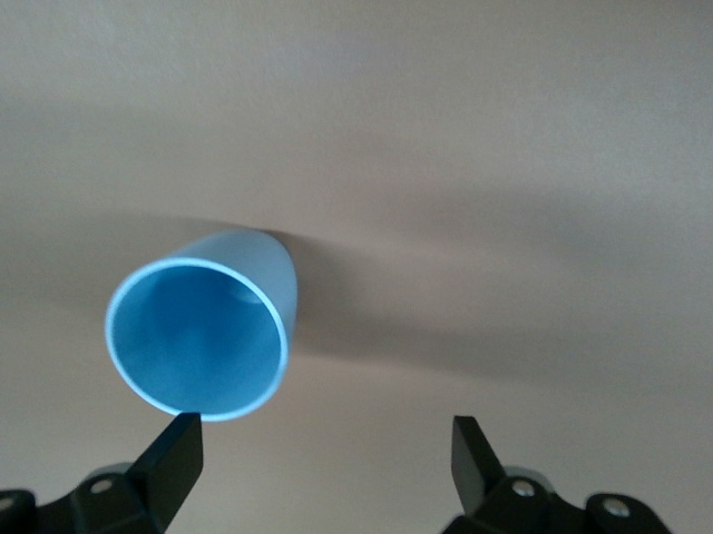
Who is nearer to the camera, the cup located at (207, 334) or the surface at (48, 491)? the cup located at (207, 334)
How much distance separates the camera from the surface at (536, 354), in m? 0.301 meters
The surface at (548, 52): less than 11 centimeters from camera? no
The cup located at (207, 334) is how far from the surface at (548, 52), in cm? 25.4 centimeters
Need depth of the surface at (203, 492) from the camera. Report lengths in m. 0.339 meters
